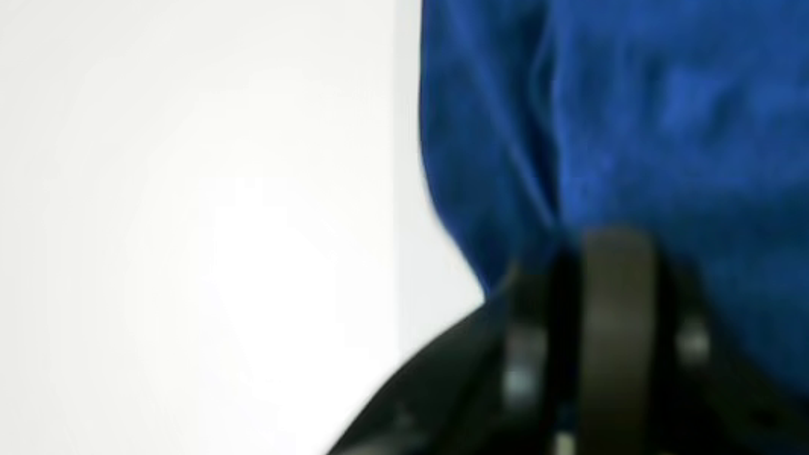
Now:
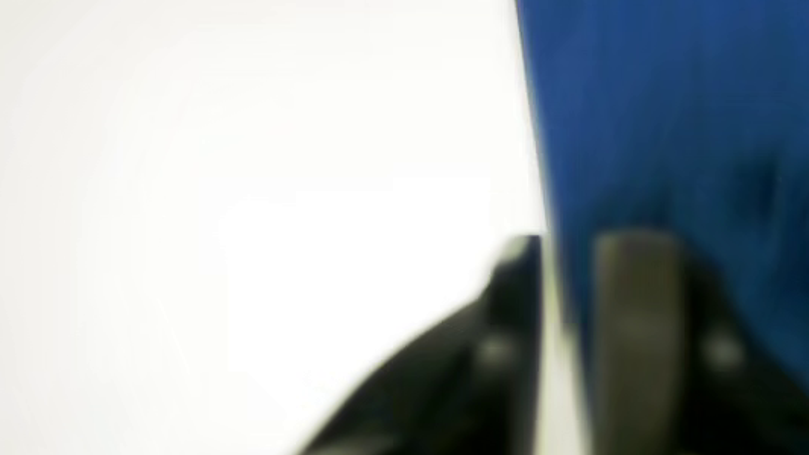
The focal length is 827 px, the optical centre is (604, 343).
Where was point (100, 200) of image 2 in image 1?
[145, 74]
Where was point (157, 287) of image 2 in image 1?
[194, 146]
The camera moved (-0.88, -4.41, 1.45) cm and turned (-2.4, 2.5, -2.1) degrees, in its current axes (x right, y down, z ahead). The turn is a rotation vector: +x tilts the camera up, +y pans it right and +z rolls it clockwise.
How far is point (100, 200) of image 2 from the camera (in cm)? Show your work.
In image 1: (145, 74)
Lens distortion: small
Corrected for the turn = (145, 74) rotated by (2.4, -2.5, 2.1) degrees = (100, 9)
Shift in y = 9 - 200 = -191 px
Pixels from centre = 9 - 343 = -334 px
Depth = (focal length * move down - pixels from centre * move ahead) / shift = (827 * (-4.41) - (-334) * 1.45) / (-191) = (-3647.07 - (-484.3)) / (-191) = -3162.77 / (-191) = 16.6 cm
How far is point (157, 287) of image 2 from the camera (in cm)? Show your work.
In image 1: (194, 146)
Lens distortion: small
Corrected for the turn = (194, 146) rotated by (2.4, -2.5, 2.1) degrees = (151, 88)
Shift in y = 88 - 287 = -199 px
Pixels from centre = 88 - 343 = -255 px
Depth = (focal length * move down - pixels from centre * move ahead) / shift = (827 * (-4.41) - (-255) * 1.45) / (-199) = (-3647.07 - (-369.75)) / (-199) = -3277.32 / (-199) = 16.5 cm
